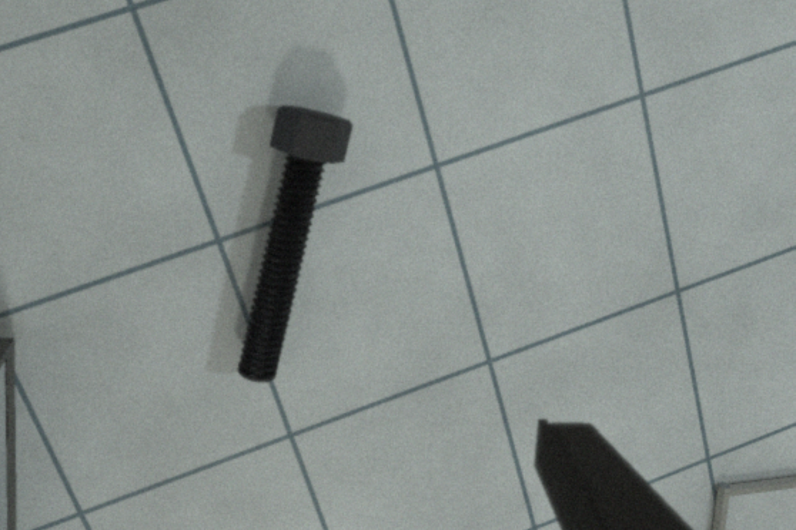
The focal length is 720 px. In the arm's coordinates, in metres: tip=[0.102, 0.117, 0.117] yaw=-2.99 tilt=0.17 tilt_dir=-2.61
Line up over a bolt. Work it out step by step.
Bolt: pixel (288, 230)
Where the gripper would land: (230, 240)
Gap right in the picture ≈ 0.013 m
Gap up in the picture ≈ 0.005 m
Picture right, in the arm's axes = (cos(yaw), sin(yaw)) = (cos(-2.99), sin(-2.99)) = (-0.989, -0.151)
Picture up, in the arm's axes = (-sin(yaw), cos(yaw)) = (0.151, -0.989)
Move = gap right × picture right + gap up × picture up = 0.013 × (-0.989, -0.151) + 0.005 × (0.151, -0.989) = (-0.012, -0.007) m
New position = tip + move = (0.102, 0.117) + (-0.012, -0.007) = (0.090, 0.110) m
Length of the move = √((-0.012)² + (-0.007)²) = 0.014 m
Lined up before the move (within 0.02 m)? 0.014 < 0.02, so yes
